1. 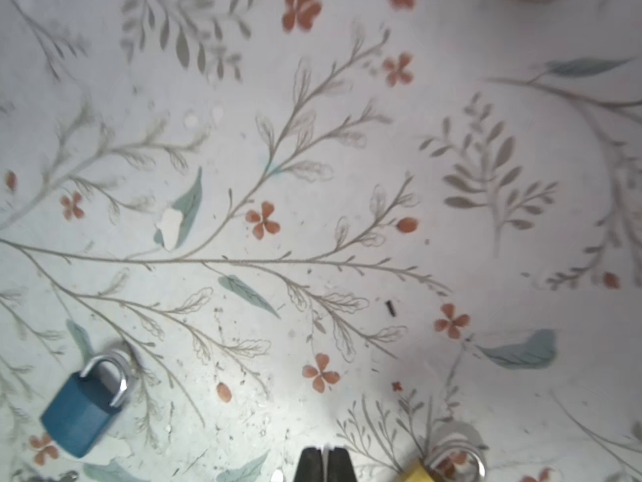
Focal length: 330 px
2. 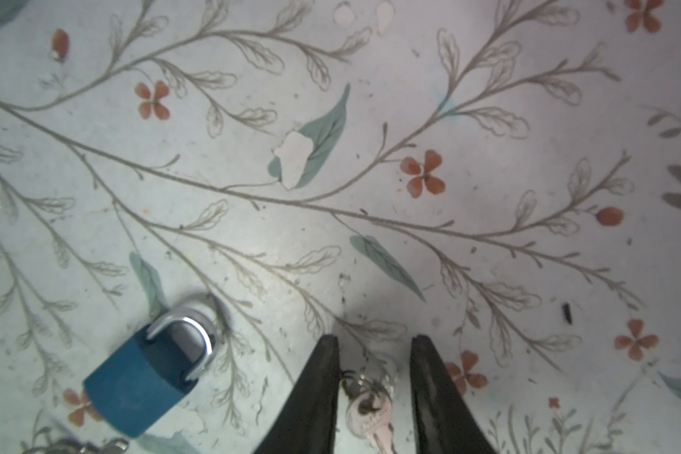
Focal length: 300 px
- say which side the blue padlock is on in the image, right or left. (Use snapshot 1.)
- Left.
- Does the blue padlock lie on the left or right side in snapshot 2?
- Left.
